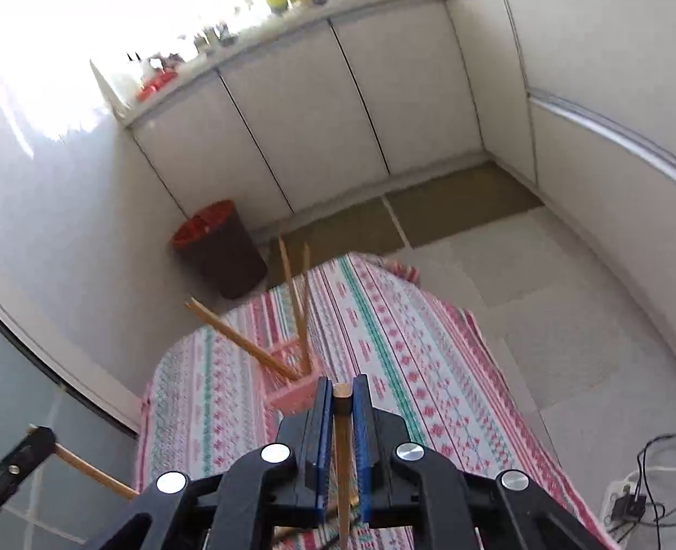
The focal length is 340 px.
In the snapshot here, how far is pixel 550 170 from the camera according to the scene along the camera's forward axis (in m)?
0.77

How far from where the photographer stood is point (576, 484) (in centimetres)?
39.5

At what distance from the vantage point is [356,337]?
1.676ft

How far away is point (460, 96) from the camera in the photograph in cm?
105.7

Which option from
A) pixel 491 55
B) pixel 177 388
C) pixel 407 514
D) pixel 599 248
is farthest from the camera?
pixel 491 55

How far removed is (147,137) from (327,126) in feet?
2.19

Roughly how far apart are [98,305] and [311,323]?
0.57m

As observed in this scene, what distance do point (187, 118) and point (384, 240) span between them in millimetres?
824

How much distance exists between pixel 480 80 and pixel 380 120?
39.1 cm

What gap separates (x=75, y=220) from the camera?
67.2 centimetres

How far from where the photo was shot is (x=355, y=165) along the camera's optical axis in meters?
1.22

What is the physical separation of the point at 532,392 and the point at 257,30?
174.8cm

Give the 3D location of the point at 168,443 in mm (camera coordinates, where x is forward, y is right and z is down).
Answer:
(481, -300, 288)

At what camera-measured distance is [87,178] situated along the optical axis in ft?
2.45

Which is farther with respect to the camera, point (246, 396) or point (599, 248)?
point (599, 248)

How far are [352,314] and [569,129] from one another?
66.9cm

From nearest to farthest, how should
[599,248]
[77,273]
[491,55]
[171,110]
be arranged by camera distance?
[77,273], [599,248], [491,55], [171,110]

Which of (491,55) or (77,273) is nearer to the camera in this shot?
(77,273)

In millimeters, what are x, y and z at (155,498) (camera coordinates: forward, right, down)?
(51, -38, 45)

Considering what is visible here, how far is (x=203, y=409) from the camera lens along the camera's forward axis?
1.682 ft

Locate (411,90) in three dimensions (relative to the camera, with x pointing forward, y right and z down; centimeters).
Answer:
(104.1, 25.4, -65.7)

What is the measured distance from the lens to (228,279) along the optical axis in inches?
44.93

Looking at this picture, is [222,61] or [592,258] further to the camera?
[222,61]
